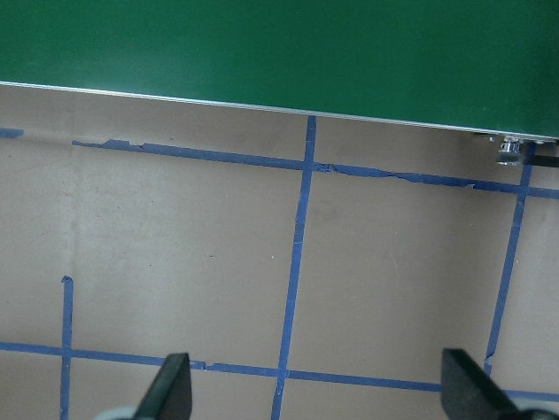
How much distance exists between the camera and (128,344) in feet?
1.541

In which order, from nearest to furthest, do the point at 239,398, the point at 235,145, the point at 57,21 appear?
the point at 57,21 < the point at 235,145 < the point at 239,398

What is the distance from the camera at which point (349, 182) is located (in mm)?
445

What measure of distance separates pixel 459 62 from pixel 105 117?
0.349m

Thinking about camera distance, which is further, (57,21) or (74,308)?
(74,308)

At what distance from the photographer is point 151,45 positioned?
0.355m

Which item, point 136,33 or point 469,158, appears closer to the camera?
point 136,33

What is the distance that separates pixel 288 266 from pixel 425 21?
0.900 feet

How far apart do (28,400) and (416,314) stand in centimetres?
46.1

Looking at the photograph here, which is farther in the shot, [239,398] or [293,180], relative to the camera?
[239,398]

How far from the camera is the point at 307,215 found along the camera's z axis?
450 mm

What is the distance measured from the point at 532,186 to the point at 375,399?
300mm

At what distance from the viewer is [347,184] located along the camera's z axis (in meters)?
0.446

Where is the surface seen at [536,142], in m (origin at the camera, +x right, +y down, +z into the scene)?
(0.259, -0.068, 0.413)

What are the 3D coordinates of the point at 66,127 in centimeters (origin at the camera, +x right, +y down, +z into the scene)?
(-22.3, -8.7, 43.4)

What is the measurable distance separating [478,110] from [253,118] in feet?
0.708

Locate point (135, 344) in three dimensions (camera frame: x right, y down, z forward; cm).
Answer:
(-16.3, 15.3, 47.0)

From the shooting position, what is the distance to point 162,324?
0.467 m

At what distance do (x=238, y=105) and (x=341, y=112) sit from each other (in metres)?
0.091

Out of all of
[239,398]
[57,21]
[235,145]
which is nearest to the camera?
[57,21]

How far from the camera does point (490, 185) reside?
44.7 centimetres

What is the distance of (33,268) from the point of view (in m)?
0.456

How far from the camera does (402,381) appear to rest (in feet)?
1.573
